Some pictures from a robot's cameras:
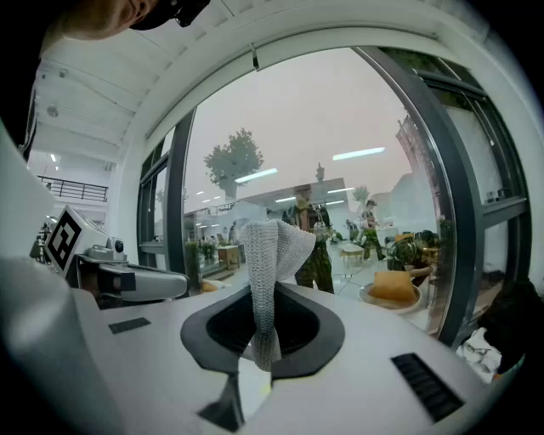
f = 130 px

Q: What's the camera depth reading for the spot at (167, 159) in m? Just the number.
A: 0.859
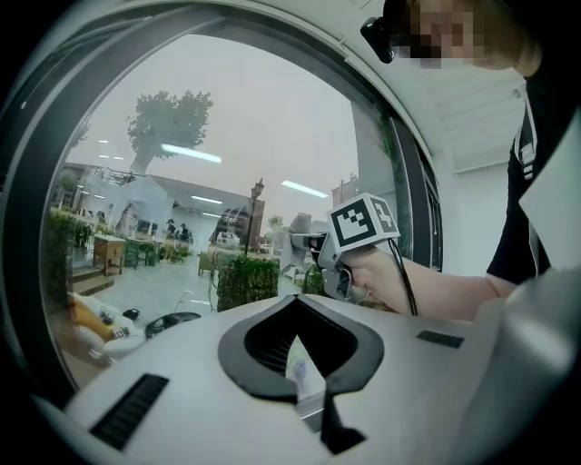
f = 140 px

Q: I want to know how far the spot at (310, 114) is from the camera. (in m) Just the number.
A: 0.647
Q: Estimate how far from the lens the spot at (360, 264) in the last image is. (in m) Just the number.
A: 0.193
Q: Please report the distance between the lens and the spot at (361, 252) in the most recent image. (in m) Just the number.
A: 0.191
